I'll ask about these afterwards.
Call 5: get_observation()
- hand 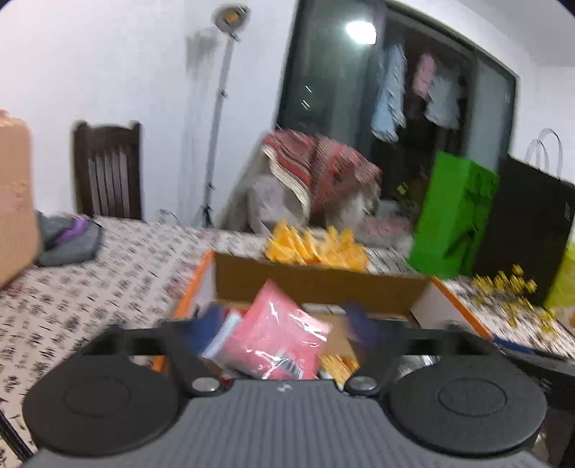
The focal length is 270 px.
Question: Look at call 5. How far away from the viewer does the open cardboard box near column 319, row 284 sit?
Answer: 35.1 centimetres

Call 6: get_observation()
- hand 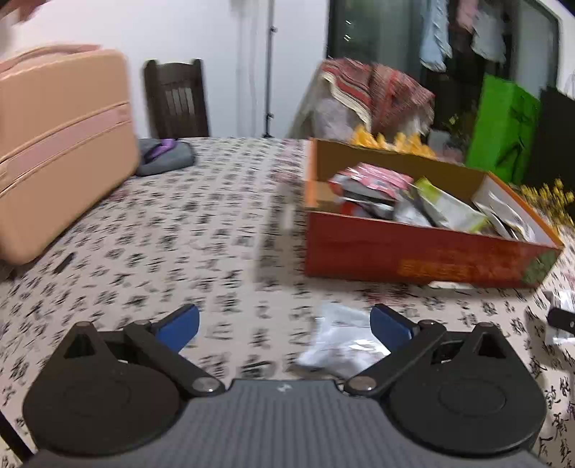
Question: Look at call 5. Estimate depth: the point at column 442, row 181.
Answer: 49.4 centimetres

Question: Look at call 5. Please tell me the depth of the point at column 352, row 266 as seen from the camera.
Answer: 42.4 centimetres

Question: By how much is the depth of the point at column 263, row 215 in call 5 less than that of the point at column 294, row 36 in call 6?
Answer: 33.9 centimetres

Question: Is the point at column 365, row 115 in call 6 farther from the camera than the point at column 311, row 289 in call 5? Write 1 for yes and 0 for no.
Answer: 1

